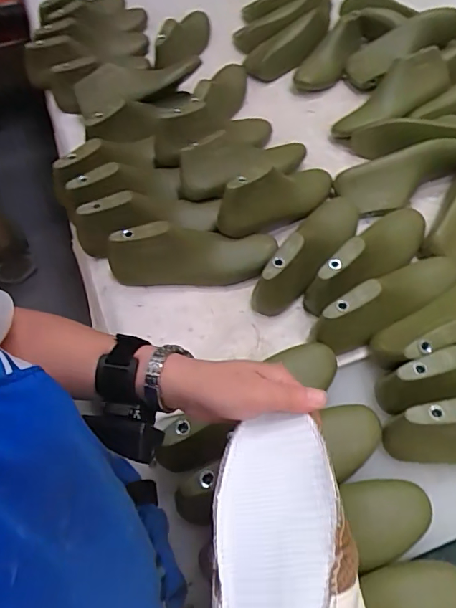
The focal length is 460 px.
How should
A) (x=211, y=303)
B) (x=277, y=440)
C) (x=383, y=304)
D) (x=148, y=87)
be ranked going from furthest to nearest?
(x=148, y=87) → (x=211, y=303) → (x=383, y=304) → (x=277, y=440)

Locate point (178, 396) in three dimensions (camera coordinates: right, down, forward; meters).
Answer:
(-0.039, 0.072, 0.358)

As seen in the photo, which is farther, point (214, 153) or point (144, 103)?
point (144, 103)

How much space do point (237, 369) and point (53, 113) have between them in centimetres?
81.8

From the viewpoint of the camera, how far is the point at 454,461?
553mm

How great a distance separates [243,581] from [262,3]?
46.19 inches

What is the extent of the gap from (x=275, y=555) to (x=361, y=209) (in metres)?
0.613

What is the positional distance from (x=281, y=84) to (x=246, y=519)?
0.900 m

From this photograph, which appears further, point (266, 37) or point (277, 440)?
point (266, 37)

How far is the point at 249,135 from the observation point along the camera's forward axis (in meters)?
0.863

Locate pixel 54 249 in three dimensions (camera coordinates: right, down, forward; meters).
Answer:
(-0.683, -0.214, 1.807)

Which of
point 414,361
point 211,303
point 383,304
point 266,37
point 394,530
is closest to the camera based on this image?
point 394,530

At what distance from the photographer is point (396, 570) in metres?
0.478

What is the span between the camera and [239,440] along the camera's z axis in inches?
13.80

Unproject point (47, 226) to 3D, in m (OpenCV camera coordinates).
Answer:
(-0.709, -0.303, 1.801)

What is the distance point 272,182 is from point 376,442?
40.5 centimetres

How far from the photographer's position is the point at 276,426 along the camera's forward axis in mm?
349

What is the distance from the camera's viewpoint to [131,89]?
826 mm

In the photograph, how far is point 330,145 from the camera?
34.72 inches

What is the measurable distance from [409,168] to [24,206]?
1.494m

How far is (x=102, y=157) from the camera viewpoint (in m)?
0.746

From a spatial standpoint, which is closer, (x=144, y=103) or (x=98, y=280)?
(x=98, y=280)

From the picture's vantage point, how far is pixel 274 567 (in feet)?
0.972
